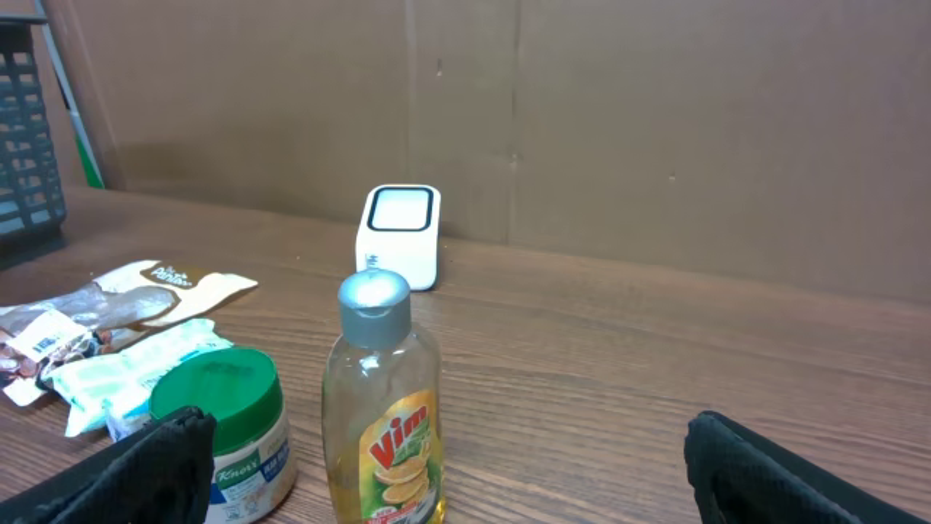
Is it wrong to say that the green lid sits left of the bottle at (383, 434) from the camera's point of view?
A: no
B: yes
A: no
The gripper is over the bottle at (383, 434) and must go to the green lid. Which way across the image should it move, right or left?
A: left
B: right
A: left
